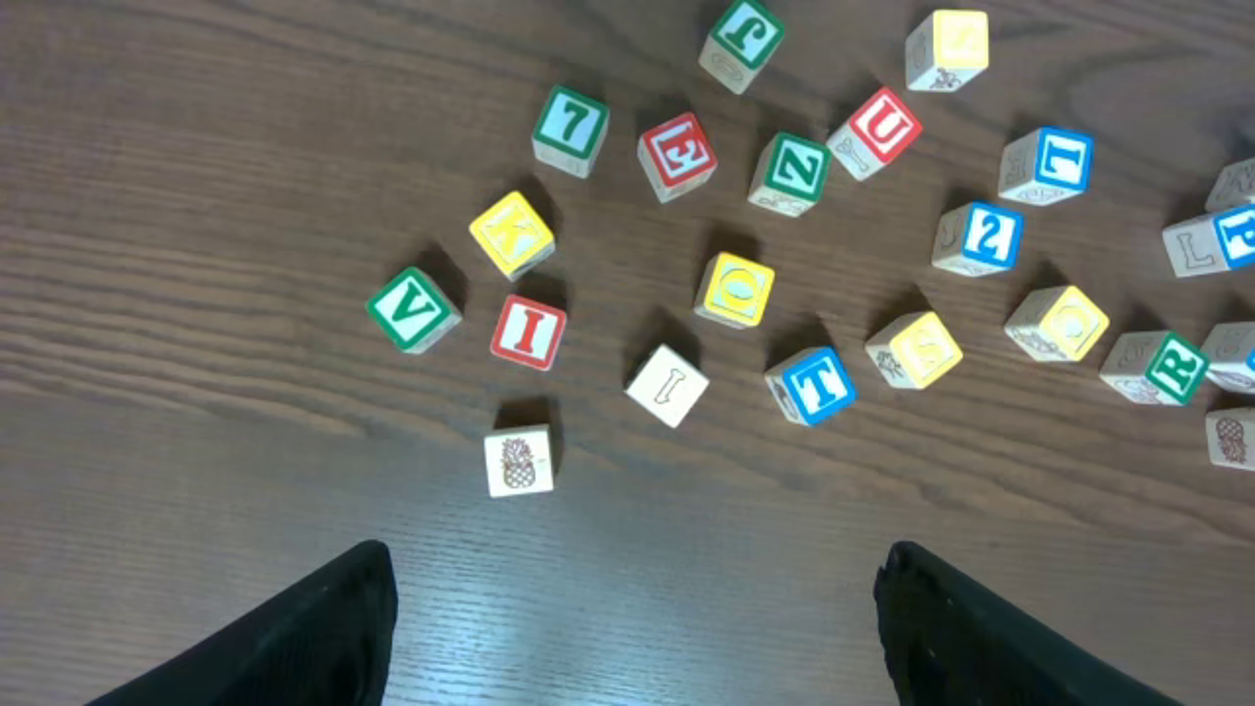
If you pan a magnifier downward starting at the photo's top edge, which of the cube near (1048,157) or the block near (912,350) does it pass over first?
The cube
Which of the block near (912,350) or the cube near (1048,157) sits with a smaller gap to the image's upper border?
The cube
